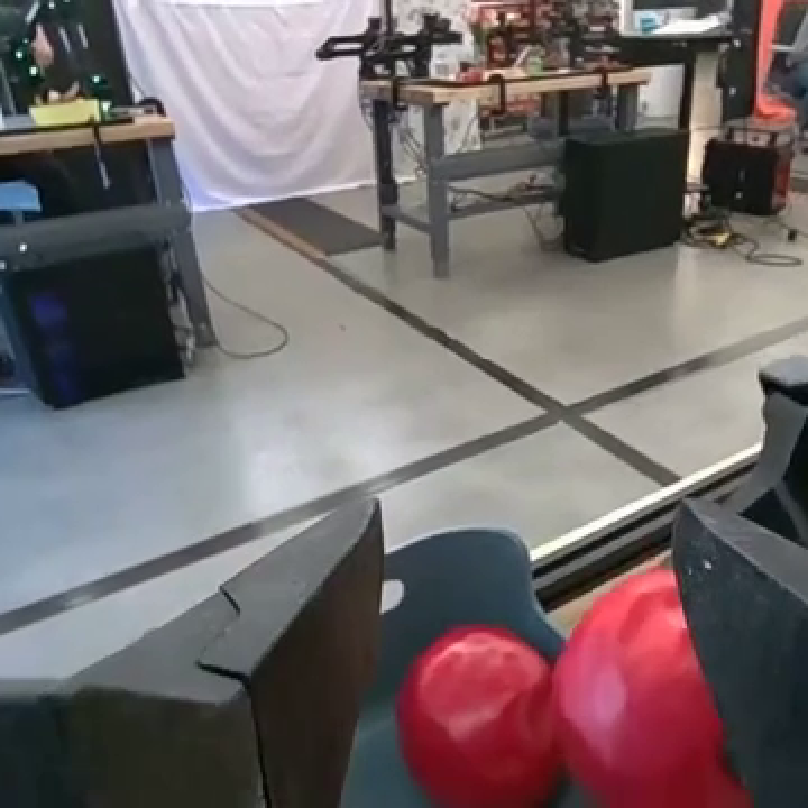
### Lateral shift needed to align the end effector with the red tomato seen at (474, 699)?
0.9 cm to the left, roughly.

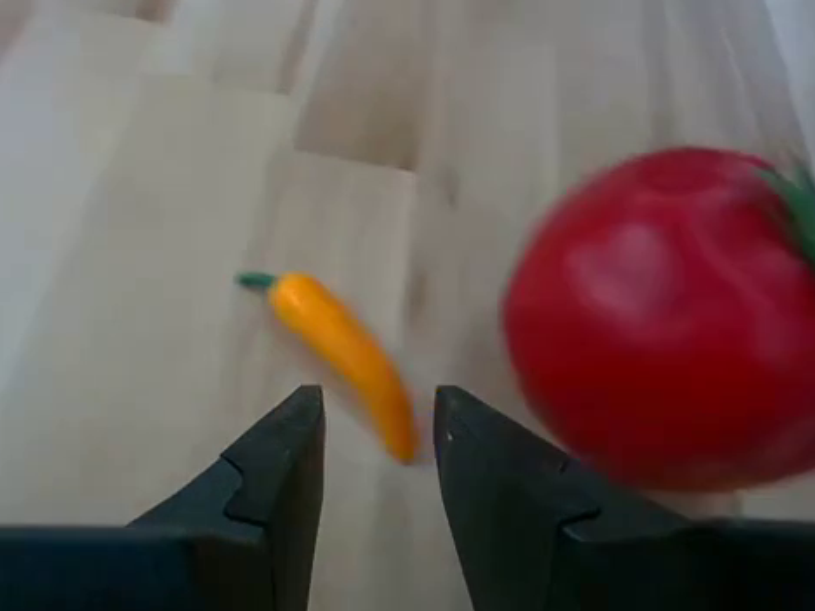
### Lateral shift needed to align the end effector with the tomato?
4.8 cm to the right, roughly.

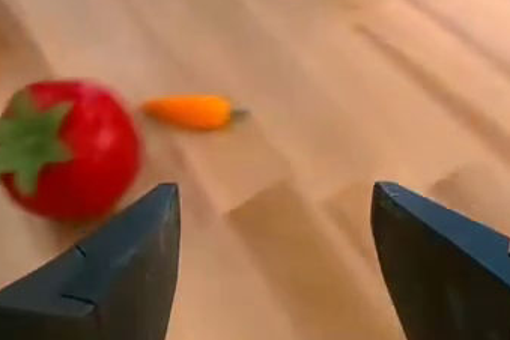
### Lateral shift needed to align the end effector with the small orange pepper?
3.4 cm to the left, roughly.

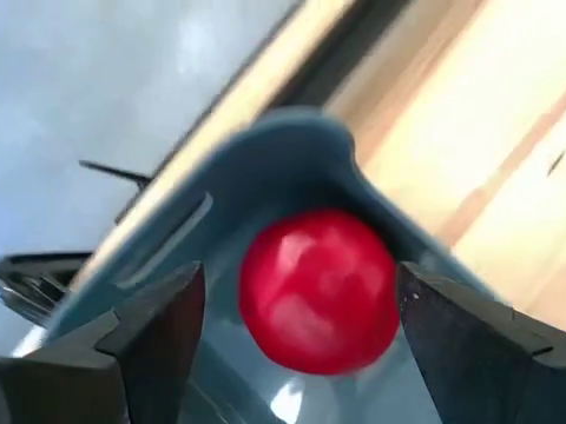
### Lateral shift needed to align the end effector with the red tomato?
0.7 cm to the right, roughly.

